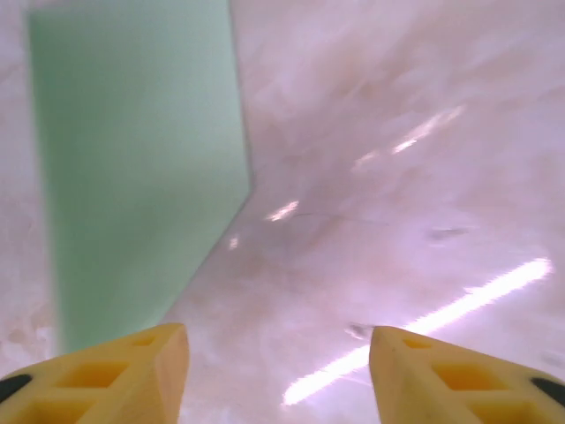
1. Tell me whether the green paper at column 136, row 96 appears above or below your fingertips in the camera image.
above
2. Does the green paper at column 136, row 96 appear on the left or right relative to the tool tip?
left
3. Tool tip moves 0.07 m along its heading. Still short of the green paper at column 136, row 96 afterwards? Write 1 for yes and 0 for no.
1
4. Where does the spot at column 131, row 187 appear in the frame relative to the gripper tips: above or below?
above
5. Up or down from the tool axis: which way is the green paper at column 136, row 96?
up
